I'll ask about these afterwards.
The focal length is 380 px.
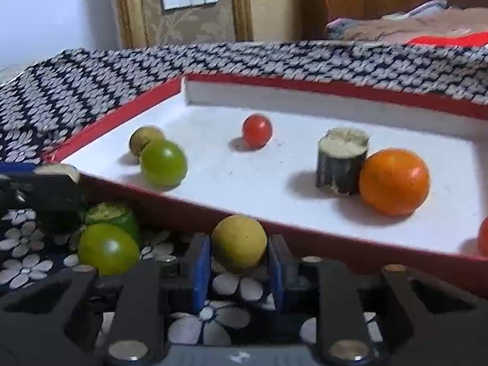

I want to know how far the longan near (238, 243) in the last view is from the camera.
Estimated at 5.3 in.
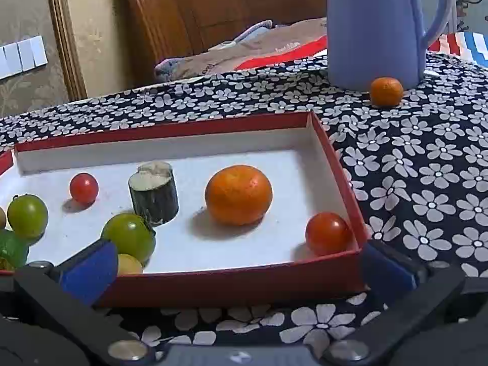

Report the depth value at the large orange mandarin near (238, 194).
9.5 in or so.
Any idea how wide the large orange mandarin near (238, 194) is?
I'd estimate 1.8 in.
